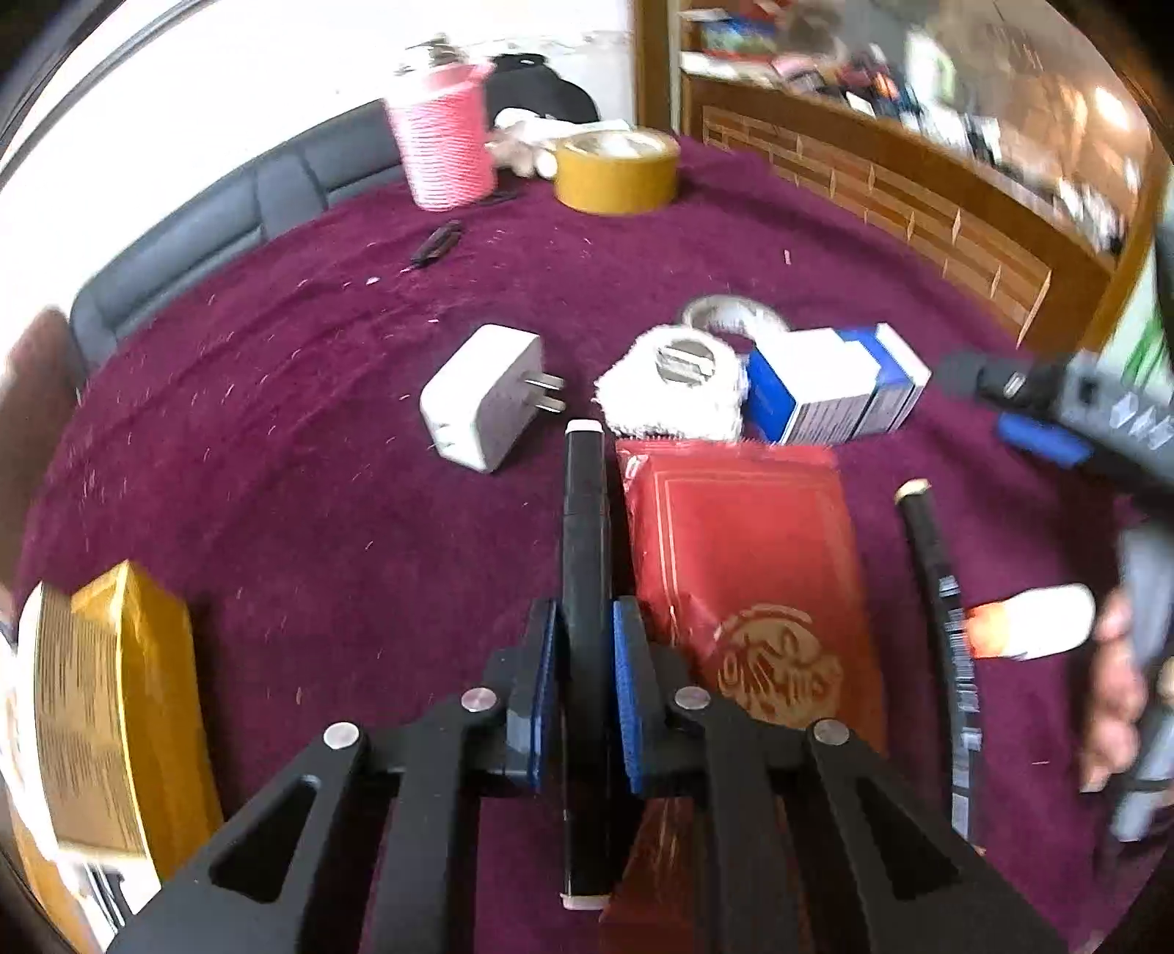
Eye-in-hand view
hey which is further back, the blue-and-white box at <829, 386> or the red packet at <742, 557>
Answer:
The more distant is the blue-and-white box.
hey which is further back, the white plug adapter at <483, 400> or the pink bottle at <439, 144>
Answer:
The more distant is the pink bottle.
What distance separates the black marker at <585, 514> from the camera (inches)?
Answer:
That's 5.2 inches.
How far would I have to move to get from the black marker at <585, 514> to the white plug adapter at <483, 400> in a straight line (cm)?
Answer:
roughly 5.5 centimetres
